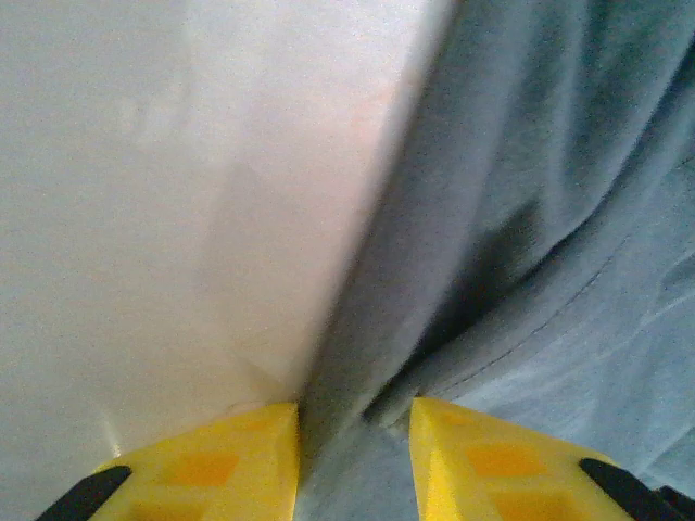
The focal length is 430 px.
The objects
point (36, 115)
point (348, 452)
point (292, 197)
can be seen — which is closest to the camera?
point (36, 115)

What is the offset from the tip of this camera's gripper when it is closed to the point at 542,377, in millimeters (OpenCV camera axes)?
(48, -5, 15)

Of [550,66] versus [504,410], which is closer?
[550,66]

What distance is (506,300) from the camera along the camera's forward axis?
0.093 m

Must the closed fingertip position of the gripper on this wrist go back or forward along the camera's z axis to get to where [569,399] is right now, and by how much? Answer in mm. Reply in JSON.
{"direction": "forward", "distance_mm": 30}

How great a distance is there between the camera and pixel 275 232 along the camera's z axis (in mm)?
66

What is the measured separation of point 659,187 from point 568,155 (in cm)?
3.7

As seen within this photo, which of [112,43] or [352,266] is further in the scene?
[352,266]

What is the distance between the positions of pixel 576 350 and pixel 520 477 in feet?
0.192

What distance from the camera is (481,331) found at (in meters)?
0.093

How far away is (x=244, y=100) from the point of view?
0.181ft

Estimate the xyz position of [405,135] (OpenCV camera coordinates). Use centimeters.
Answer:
(0.9, -2.0, 6.8)

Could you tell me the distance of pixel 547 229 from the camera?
89 mm

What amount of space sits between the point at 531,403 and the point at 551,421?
0.63 inches

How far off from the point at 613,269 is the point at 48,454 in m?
0.120

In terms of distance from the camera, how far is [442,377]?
92mm

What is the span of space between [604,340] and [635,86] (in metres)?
0.065

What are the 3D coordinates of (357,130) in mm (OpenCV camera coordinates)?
(1, -19, 64)

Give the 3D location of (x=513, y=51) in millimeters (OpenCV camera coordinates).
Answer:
(27, -35, 70)

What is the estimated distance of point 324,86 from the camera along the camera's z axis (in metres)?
0.060

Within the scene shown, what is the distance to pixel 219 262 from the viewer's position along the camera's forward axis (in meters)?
0.063

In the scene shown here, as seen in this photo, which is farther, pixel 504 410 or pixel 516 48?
pixel 504 410

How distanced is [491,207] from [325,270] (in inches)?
1.43

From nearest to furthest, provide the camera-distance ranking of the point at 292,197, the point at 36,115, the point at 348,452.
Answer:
1. the point at 36,115
2. the point at 292,197
3. the point at 348,452

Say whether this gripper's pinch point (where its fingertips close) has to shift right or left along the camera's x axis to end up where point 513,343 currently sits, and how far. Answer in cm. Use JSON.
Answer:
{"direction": "right", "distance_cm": 3.5}

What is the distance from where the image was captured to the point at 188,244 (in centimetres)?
6.0

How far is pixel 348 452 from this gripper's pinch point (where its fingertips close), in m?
0.007
